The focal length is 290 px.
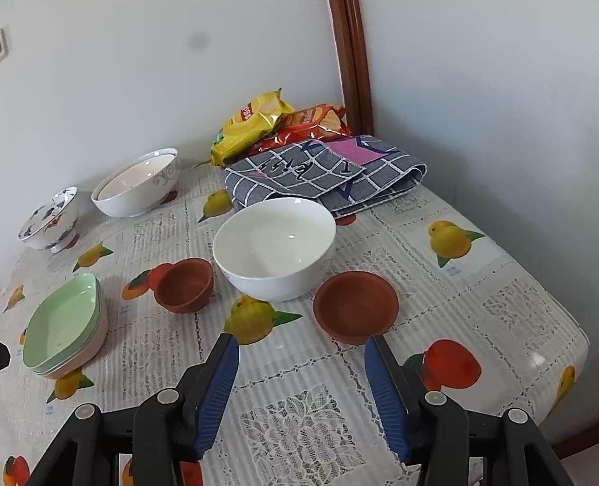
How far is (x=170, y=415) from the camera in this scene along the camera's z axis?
0.210 feet

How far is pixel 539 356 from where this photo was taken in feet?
0.605

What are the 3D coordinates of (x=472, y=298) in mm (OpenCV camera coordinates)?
(173, 52, 251)

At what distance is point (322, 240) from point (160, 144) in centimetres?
51.0

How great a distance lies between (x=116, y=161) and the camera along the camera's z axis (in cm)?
56.8

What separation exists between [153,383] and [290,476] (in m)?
0.155

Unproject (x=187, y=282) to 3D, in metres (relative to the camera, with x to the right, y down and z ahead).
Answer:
(-0.127, 0.044, 0.312)

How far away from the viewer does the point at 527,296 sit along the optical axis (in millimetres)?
235

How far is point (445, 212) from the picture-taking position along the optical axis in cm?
35.6

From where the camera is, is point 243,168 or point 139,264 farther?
point 243,168

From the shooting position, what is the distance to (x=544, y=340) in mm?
194

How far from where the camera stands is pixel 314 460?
0.170m

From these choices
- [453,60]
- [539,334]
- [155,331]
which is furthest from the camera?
[453,60]

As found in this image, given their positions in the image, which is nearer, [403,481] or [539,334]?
[403,481]

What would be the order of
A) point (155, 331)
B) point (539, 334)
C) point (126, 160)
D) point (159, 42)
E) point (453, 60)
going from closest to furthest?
point (539, 334), point (155, 331), point (453, 60), point (159, 42), point (126, 160)

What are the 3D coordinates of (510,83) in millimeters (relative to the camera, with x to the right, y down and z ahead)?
(298, -238, 292)

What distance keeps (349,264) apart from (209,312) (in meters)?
0.160

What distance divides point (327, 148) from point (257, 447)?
415 millimetres

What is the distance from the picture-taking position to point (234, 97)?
60.3 cm

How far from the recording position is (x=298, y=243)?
312 mm

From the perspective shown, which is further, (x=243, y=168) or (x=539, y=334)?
(x=243, y=168)

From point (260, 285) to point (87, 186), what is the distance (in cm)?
60.0

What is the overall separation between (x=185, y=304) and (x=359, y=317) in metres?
0.167
